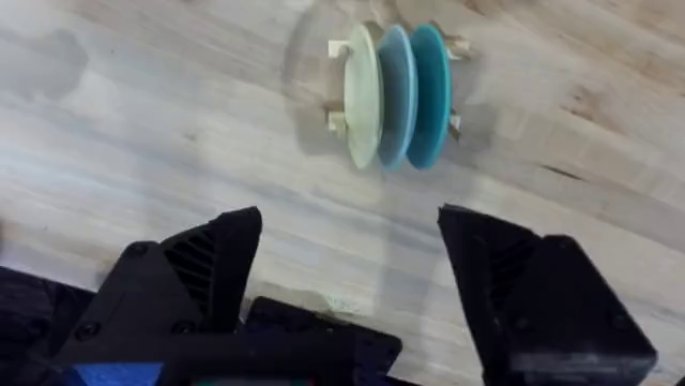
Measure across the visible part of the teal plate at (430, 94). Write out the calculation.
Actual span ~ 9.8 cm
Edges: (428, 167), (432, 26)
Span in pixels = sqrt((432 - 428)**2 + (167 - 26)**2) = 141 px
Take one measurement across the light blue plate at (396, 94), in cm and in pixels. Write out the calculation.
Actual span ~ 9.6 cm
Edges: (397, 164), (398, 26)
Span in pixels = sqrt((398 - 397)**2 + (164 - 26)**2) = 138 px
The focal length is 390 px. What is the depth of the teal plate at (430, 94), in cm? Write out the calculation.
Distance = focal length * actual span / span in pixels = 390 * 9.8 / 141 = 27.1 cm
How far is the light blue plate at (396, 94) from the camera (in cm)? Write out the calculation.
Distance = focal length * actual span / span in pixels = 390 * 9.6 / 138 = 27.1 cm
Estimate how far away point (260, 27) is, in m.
0.353
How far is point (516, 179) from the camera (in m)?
0.419
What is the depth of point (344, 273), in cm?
47.0
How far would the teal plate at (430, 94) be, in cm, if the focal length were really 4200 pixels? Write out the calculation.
Distance = focal length * actual span / span in pixels = 4200 * 9.8 / 141 = 291.9 cm
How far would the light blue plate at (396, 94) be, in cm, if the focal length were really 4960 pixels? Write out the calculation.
Distance = focal length * actual span / span in pixels = 4960 * 9.6 / 138 = 345.0 cm
